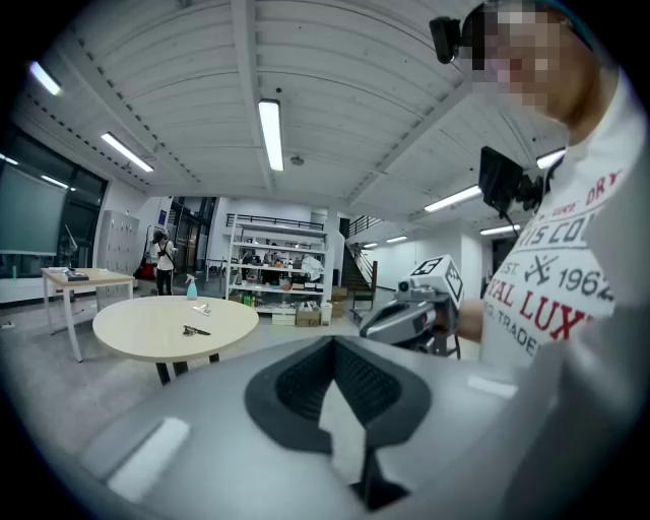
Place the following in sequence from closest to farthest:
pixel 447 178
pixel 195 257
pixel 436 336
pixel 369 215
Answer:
pixel 436 336 < pixel 447 178 < pixel 369 215 < pixel 195 257

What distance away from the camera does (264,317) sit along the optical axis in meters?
2.90

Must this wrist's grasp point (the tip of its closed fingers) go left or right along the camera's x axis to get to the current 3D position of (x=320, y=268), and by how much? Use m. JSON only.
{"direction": "left", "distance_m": 0.134}

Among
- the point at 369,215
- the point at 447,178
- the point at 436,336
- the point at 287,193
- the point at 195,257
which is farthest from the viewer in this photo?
the point at 195,257

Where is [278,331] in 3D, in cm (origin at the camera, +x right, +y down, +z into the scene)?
(-81.7, 121.7, 242.5)

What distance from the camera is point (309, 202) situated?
3.63 m

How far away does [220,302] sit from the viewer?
109.6 centimetres

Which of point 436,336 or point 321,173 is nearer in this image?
point 436,336

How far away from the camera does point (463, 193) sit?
1930 millimetres

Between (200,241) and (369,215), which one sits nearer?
(369,215)

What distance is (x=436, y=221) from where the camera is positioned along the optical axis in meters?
4.38

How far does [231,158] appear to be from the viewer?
216.7cm

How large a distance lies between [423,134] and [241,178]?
336.1 centimetres

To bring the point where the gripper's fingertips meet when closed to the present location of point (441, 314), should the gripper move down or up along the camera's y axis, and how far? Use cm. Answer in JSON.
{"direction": "down", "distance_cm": 5.3}

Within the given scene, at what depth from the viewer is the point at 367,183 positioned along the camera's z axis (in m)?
2.79

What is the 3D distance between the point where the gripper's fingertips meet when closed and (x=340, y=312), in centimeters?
346.4

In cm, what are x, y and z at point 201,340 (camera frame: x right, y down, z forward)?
(-53.1, 34.1, 50.1)

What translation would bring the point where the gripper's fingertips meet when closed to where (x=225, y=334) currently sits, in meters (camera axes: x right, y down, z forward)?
(-0.481, 0.295, 0.495)

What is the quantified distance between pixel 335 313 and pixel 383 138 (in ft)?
10.99

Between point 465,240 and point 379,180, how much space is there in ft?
11.96

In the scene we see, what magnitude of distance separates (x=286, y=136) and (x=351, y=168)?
1.23 meters

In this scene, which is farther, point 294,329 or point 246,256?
point 246,256

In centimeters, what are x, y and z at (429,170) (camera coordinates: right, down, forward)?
(179.8, -159.4, 216.4)

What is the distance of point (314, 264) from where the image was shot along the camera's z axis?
312.0cm

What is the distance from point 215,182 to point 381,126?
3567mm

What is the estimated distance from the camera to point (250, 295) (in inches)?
123.64

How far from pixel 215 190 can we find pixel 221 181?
0.33m
